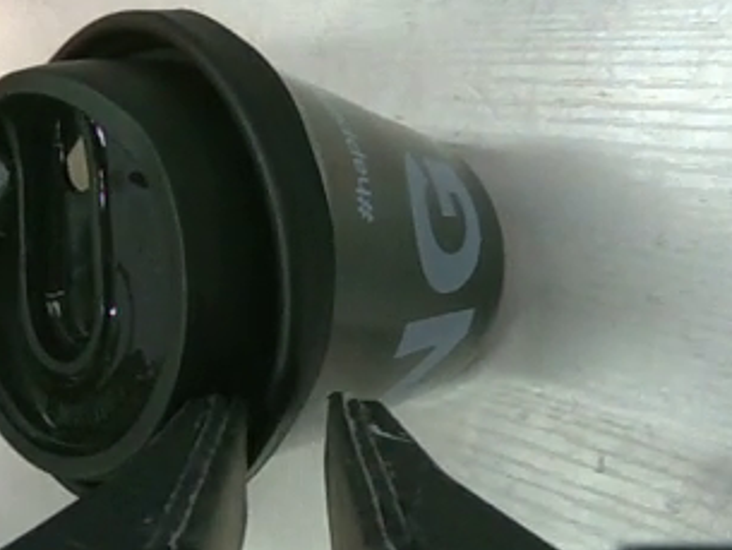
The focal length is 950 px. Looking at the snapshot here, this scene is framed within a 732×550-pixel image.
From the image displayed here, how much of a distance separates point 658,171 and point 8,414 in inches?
5.50

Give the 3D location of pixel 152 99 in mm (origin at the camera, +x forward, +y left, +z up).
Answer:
(143, 33, 27)

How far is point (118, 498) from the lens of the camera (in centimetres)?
9.6

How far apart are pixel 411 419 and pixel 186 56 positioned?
0.399ft

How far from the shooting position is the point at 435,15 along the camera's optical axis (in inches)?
9.29

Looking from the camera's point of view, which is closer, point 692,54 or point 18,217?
point 18,217

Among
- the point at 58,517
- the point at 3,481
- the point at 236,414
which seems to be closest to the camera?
the point at 58,517

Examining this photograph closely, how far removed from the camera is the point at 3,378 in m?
0.16

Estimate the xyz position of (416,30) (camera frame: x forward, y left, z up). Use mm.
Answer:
(239, -12, 62)

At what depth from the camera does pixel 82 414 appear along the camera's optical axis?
0.15m

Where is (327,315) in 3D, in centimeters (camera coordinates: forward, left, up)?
(14.6, 0.6, -0.6)

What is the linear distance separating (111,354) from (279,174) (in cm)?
4.0

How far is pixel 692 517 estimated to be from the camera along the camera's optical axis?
20.1 centimetres

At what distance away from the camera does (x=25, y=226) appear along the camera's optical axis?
0.16 meters

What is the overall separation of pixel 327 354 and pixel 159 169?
0.129 ft

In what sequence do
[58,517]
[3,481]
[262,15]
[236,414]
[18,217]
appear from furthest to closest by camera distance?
[3,481], [262,15], [18,217], [236,414], [58,517]

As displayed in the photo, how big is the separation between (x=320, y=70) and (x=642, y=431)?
4.91 inches

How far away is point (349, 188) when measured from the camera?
0.15 metres

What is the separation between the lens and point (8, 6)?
1.126ft

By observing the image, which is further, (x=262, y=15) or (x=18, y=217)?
(x=262, y=15)

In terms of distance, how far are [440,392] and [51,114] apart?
121 millimetres

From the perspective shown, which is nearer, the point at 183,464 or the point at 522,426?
the point at 183,464

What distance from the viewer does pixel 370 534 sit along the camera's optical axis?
96mm
